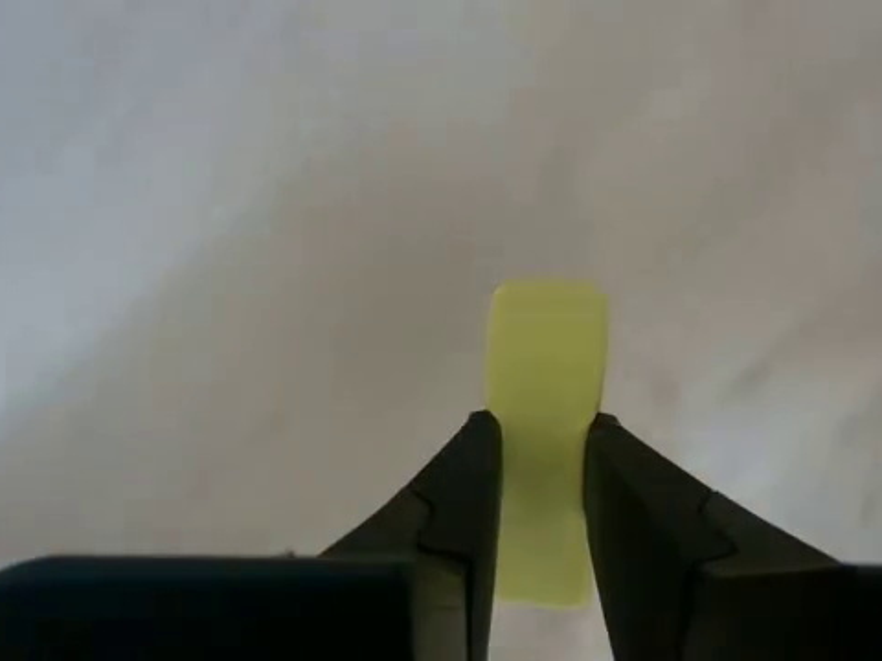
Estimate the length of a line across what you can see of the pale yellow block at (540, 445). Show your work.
Real size ~ 5.8 cm
Edges: (532, 601), (550, 281)
Size in the image = sqrt((550 - 532)**2 + (601 - 281)**2) = 321 px
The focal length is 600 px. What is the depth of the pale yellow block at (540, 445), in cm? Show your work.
Depth = focal length * real size / size in the image = 600 * 5.8 / 321 = 10.8 cm
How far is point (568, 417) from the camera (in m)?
0.099
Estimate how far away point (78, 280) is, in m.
0.148
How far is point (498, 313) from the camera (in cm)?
10.3
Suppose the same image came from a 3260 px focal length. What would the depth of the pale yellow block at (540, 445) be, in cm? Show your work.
Depth = focal length * real size / size in the image = 3260 * 5.8 / 321 = 58.9 cm
